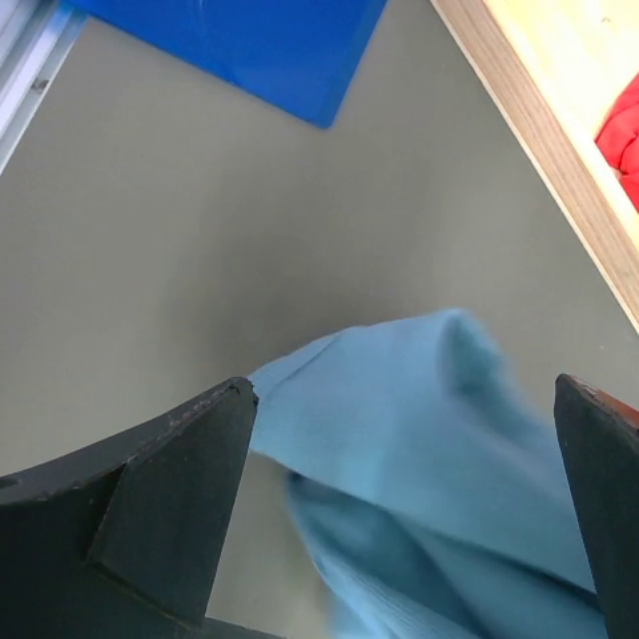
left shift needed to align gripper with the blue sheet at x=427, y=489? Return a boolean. false
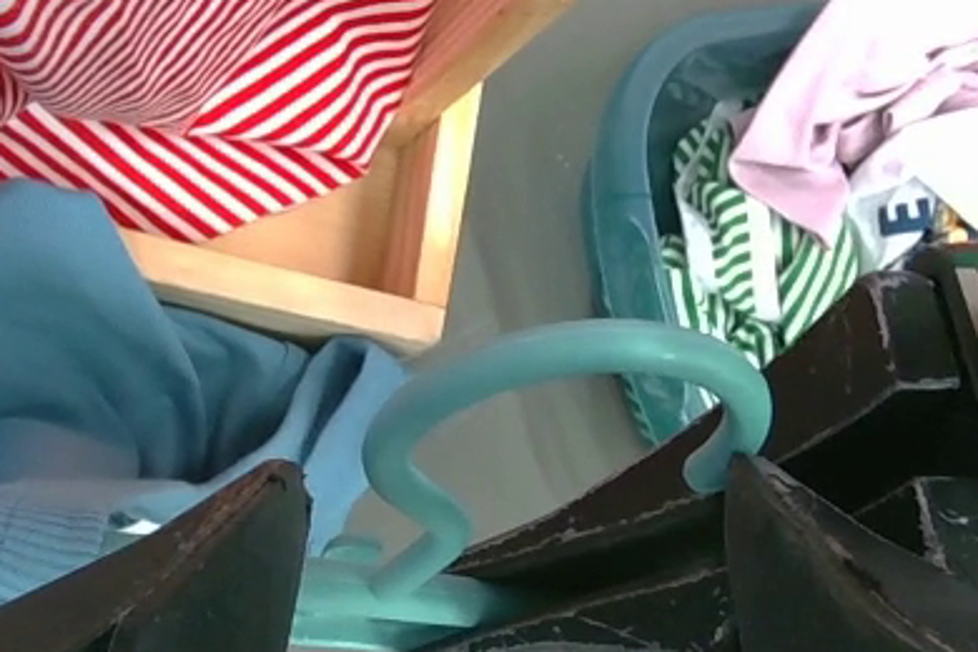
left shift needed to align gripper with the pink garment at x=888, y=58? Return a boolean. false
